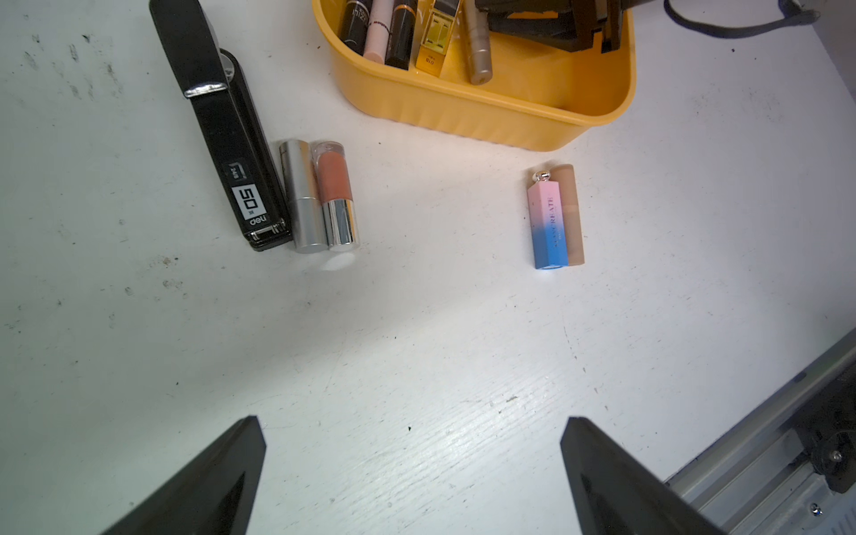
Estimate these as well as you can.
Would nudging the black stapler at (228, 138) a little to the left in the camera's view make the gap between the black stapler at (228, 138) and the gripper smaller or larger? larger
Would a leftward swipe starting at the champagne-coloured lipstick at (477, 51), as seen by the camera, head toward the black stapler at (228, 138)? yes
